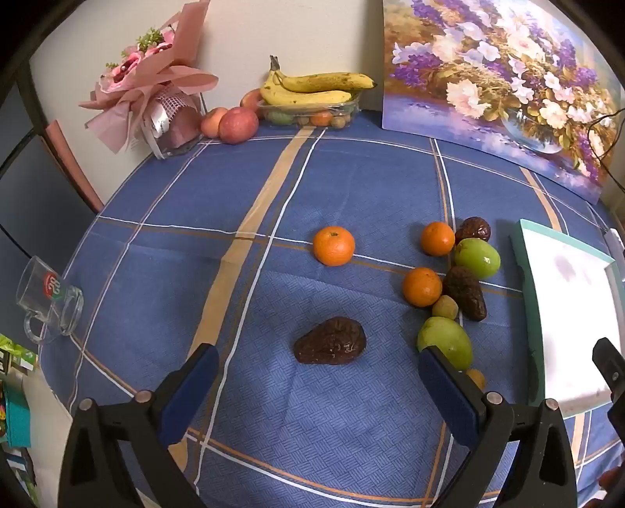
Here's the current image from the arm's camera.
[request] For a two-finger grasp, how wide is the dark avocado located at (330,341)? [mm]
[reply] Width-wise, the dark avocado located at (330,341) comes in at 34 mm.
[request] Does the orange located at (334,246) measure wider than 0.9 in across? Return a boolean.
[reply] True
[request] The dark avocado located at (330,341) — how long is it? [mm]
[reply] Based on the photo, the length of the dark avocado located at (330,341) is estimated at 53 mm.
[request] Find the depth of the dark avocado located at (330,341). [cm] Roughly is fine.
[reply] The dark avocado located at (330,341) has a depth from the camera of 17 cm.
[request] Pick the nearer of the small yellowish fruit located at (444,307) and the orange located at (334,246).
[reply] Depth-wise, of the small yellowish fruit located at (444,307) and the orange located at (334,246), the nearer is the small yellowish fruit.
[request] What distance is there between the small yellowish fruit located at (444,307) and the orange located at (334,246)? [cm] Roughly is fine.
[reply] A straight line from the small yellowish fruit located at (444,307) to the orange located at (334,246) would be 11 cm long.
